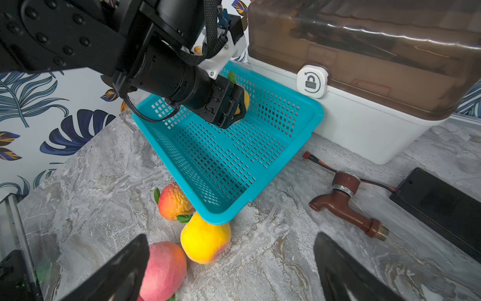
As seen in the picture, which way should the gripper move horizontally to close the gap between itself and the brown tap @ 346,182? Right.
left or right: which way does the brown tap @ 346,182 go to reach the teal basket @ 223,165? Left.
Along the gripper's pointing axis, does a displacement of 80 mm bring the fingertips beyond the plane level with the brown tap @ 346,182? Reply YES or NO. NO.
